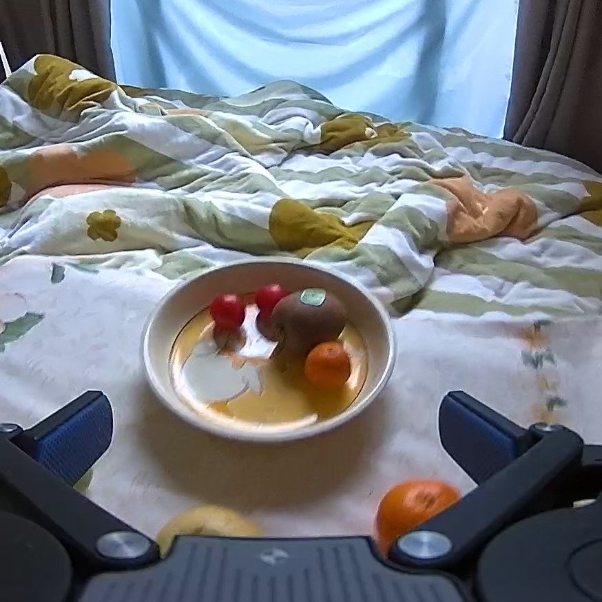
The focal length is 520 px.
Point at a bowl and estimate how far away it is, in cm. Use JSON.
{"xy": [243, 278], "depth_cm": 45.8}
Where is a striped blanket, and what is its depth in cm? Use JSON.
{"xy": [75, 167], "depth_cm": 96.8}
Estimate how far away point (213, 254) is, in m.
0.827
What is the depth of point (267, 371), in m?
0.394
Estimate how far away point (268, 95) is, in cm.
130.3
